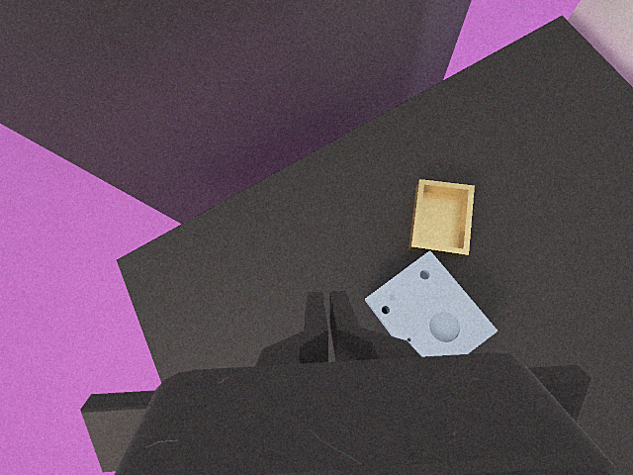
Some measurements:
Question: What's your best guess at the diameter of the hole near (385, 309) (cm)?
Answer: approx. 1.1 centimeters

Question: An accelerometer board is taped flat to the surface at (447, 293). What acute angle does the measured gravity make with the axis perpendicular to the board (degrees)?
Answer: approx. 0°

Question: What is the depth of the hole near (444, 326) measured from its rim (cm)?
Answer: approx. 0.6 centimeters

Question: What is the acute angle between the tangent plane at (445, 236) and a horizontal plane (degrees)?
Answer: approx. 0°

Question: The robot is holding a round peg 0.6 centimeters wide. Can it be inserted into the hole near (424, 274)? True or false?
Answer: true

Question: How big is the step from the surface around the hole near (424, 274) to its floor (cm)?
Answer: approx. 1.2 centimeters

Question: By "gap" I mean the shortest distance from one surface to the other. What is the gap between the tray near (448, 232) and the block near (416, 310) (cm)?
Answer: approx. 0.5 centimeters

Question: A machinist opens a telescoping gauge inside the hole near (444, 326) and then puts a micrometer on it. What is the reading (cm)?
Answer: approx. 3.7 centimeters

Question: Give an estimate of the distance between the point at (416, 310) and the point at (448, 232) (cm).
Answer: approx. 13.7 centimeters

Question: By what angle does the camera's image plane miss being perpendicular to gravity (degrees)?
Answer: approx. 15°

